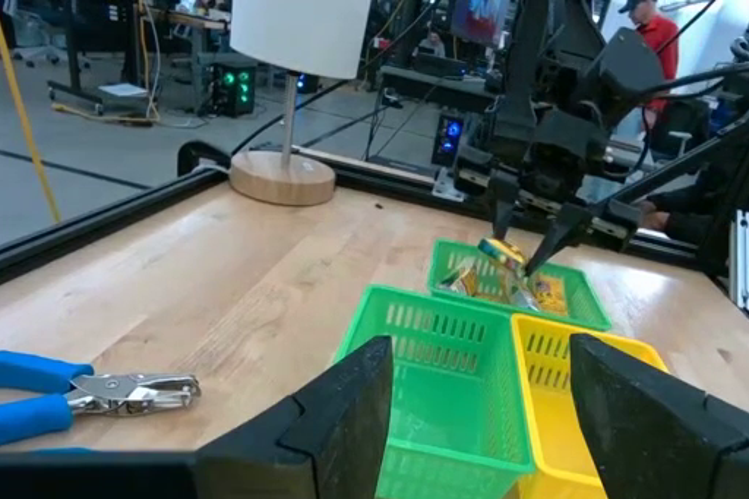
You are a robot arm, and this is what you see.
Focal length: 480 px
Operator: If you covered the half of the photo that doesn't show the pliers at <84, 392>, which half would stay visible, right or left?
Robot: Left
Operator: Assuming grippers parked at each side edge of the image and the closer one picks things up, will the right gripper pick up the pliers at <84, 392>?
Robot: No
